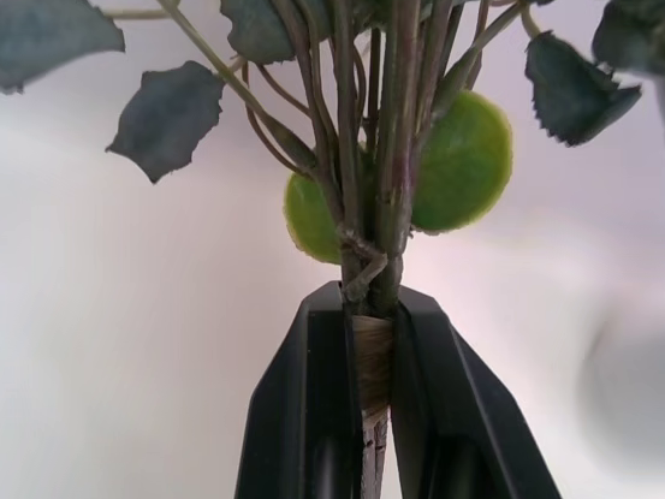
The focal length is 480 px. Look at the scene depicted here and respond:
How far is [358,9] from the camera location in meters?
0.078

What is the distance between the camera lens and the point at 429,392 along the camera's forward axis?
0.217ft

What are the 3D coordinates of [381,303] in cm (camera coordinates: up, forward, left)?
(-1.0, 8.4, -0.9)

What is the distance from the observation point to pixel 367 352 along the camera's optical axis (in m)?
0.081

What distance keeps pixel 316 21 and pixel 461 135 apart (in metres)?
0.036

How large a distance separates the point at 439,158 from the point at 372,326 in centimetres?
3.8

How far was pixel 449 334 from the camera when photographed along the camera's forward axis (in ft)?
0.249

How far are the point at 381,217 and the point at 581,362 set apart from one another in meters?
0.317

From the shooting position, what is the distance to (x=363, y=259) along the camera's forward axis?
0.083 metres

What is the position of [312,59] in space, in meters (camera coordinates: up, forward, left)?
(0.033, 0.082, 0.004)

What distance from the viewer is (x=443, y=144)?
96 mm

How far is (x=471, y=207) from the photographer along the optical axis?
0.327 feet

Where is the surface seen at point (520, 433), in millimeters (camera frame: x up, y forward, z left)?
(-25, 65, -26)

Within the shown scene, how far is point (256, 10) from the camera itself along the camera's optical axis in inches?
3.16

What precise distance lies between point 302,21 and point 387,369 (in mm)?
61

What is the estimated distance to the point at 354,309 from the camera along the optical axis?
8.5 centimetres
